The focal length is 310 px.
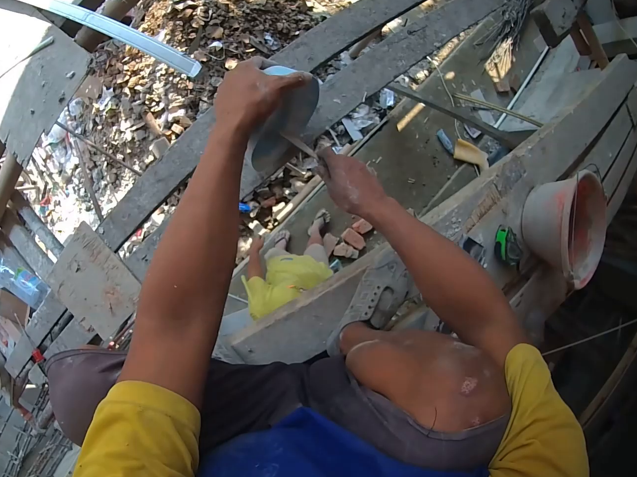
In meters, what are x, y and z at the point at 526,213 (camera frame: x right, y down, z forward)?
(0.473, -0.058, 0.563)

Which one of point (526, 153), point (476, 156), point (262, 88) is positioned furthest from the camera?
point (476, 156)

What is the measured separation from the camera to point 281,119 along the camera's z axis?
1.599 feet

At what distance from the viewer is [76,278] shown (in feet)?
1.704

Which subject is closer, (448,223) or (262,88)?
(262,88)

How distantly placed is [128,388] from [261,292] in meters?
1.082

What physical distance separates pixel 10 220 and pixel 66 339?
42.4 centimetres

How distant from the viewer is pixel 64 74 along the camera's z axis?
0.421m

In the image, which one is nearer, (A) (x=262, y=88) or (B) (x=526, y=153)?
(A) (x=262, y=88)

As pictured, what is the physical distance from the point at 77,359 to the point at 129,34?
0.586 metres

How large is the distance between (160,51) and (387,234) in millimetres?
520

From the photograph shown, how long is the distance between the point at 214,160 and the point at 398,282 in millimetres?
397

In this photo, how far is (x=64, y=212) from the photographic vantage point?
238.5cm

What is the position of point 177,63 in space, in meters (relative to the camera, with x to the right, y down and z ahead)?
(-0.247, -0.334, 0.455)

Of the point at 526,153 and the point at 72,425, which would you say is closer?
the point at 72,425

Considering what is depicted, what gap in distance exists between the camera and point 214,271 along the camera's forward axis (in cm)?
26.6

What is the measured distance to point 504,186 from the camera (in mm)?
571

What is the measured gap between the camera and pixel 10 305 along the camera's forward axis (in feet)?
1.825

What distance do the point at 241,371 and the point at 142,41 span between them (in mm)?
616

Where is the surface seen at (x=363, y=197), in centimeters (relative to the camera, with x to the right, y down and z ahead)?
(6.6, -5.9, 43.8)

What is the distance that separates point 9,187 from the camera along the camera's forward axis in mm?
500

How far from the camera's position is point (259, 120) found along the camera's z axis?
32.9cm

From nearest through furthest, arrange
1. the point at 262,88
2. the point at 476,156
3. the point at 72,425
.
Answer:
the point at 72,425
the point at 262,88
the point at 476,156
